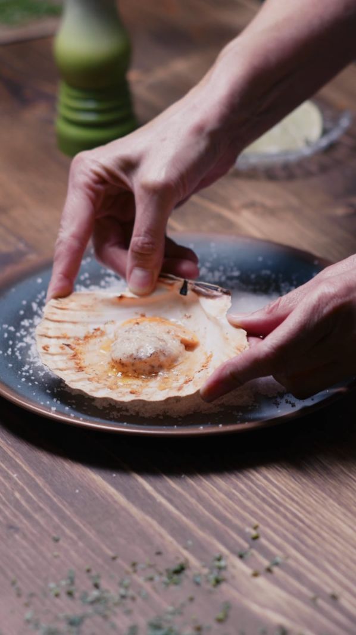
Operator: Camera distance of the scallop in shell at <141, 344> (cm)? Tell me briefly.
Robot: About 69.1 centimetres.
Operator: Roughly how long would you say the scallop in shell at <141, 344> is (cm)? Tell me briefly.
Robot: I'd put the scallop in shell at <141, 344> at 12.0 centimetres.
